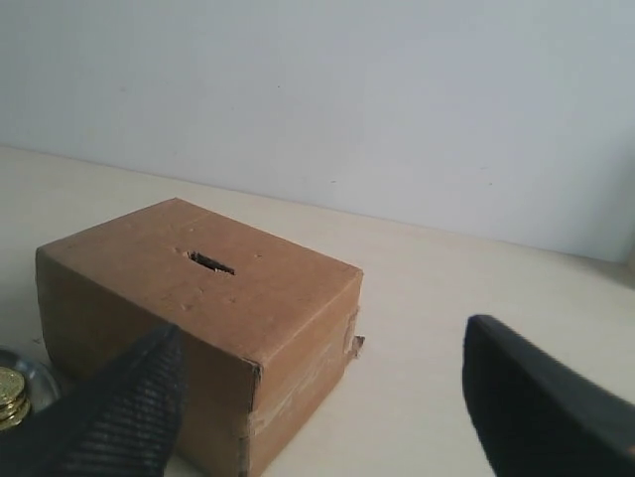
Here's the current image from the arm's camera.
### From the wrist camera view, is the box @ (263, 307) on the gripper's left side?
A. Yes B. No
A

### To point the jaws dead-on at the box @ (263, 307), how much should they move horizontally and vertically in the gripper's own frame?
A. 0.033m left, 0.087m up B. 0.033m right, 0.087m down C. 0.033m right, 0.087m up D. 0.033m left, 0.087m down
D

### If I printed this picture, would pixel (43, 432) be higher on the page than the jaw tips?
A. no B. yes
A

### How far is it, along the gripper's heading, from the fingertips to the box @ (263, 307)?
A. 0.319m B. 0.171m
B

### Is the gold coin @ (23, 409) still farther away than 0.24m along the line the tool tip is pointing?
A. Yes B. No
B

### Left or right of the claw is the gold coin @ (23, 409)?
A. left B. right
A

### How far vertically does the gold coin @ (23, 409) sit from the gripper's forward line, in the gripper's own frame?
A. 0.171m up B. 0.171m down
B

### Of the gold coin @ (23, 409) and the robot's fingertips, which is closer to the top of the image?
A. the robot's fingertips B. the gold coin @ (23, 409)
A

